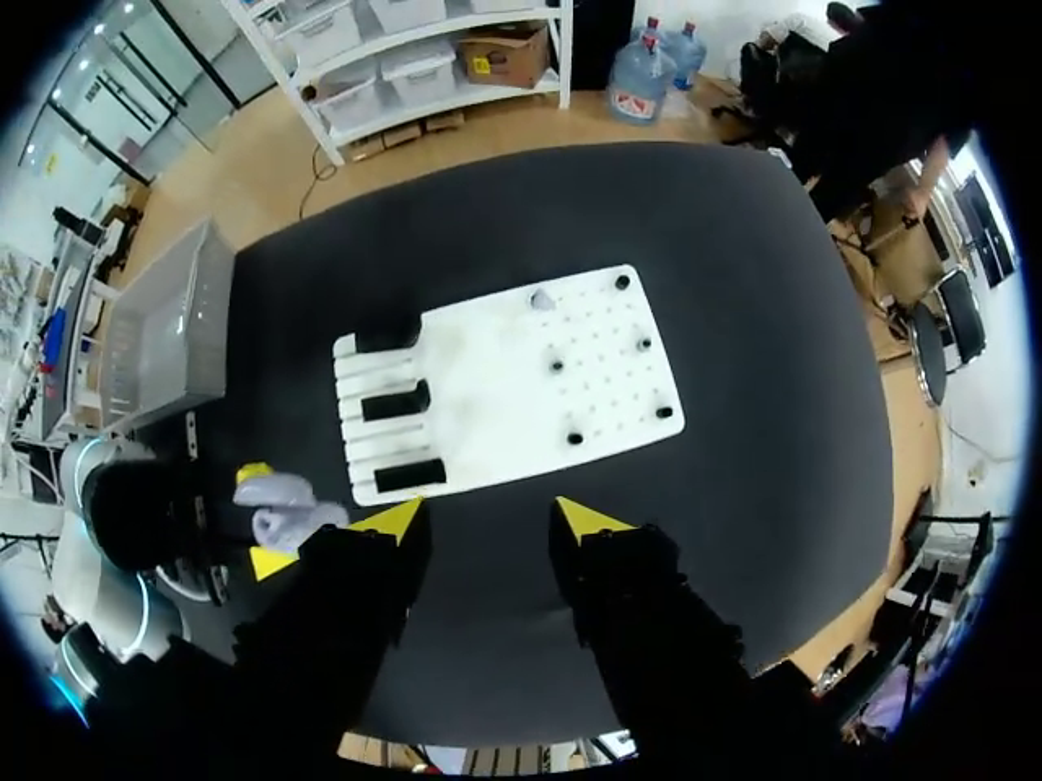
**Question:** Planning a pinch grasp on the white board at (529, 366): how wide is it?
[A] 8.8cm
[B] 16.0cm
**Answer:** [B]

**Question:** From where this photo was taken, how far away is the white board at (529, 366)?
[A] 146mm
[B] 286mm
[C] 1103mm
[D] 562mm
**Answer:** [B]

